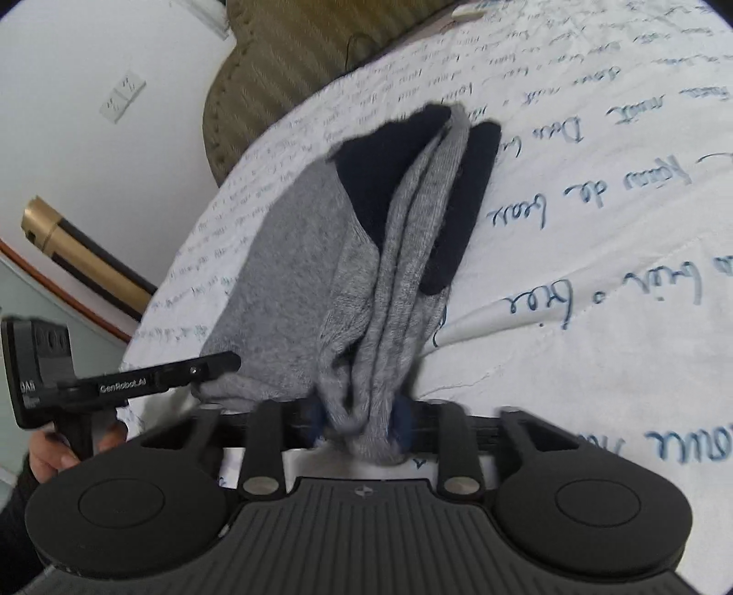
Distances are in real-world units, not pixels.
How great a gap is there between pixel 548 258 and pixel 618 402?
76 millimetres

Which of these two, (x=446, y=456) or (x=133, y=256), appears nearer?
(x=446, y=456)

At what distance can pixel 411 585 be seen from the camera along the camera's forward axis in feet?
0.12

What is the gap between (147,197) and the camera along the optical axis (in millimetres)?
940

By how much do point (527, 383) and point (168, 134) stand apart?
46.31 inches

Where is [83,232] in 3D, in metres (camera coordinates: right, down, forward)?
(-0.922, -0.255, 0.833)

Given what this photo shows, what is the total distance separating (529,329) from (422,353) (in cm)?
5.3

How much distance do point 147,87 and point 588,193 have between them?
1209 mm

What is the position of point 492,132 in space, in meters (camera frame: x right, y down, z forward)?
(0.093, -0.124, 0.204)

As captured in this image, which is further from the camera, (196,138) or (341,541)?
(196,138)

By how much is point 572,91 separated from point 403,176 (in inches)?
6.64

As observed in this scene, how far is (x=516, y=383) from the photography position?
12.7 cm

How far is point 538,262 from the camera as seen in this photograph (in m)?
0.15

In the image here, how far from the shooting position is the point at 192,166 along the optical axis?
0.95 metres

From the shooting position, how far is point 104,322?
110.6 cm

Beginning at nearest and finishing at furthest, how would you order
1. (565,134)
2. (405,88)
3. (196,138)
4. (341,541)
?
(341,541)
(565,134)
(405,88)
(196,138)

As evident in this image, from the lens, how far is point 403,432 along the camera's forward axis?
93mm

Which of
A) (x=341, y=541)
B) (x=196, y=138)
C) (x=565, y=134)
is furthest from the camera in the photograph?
(x=196, y=138)

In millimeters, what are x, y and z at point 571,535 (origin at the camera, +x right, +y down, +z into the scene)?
(36, 38, 40)

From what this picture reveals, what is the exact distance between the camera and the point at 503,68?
0.27 m

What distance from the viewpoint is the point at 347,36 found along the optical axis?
849 mm

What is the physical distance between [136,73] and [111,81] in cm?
9.4
